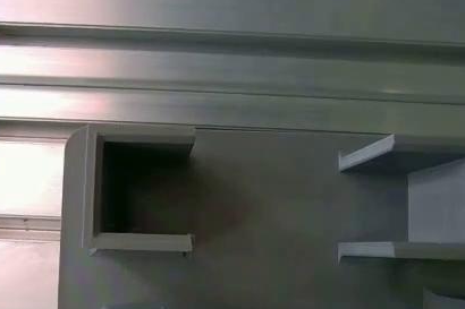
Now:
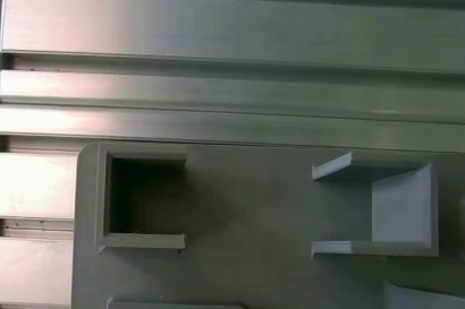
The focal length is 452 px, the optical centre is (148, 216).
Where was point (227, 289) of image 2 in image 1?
[240, 298]
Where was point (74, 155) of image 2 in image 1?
[61, 143]
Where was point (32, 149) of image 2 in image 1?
[13, 136]
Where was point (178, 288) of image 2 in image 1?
[183, 297]
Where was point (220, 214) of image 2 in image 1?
[231, 211]
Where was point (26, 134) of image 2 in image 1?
[6, 118]
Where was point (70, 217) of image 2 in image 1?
[57, 215]
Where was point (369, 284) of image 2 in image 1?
[405, 292]
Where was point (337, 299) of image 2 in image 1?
out of view
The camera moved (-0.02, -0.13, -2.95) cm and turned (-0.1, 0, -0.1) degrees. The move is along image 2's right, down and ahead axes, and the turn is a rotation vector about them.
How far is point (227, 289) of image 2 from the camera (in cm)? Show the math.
Match in image 1: (240, 298)
Lens distortion: small
Without the rotation = (240, 298) rotated by (0.1, 0, 0.1) degrees = (240, 297)
Shift in x = 240 - 227 = 13 px
Pixels from centre = 240 - 148 = 92 px
Depth = (focal length × move right - pixels from centre × move ahead) / shift = (452 × (-0.02) - 92 × (-2.95)) / 13 = (-9.04 - (-271.4)) / 13 = 262.36 / 13 = 20.2 cm
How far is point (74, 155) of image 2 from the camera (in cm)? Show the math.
Match in image 1: (61, 143)
Lens distortion: small
Without the rotation = (61, 143) rotated by (0.1, 0, 0.1) degrees = (61, 142)
Shift in x = 61 - 74 = -13 px
Pixels from centre = 61 - 148 = -87 px
Depth = (focal length × move right - pixels from centre × move ahead) / shift = (452 × (-0.02) - (-87) × (-2.95)) / (-13) = (-9.04 - 256.65) / (-13) = -265.69 / (-13) = 20.4 cm
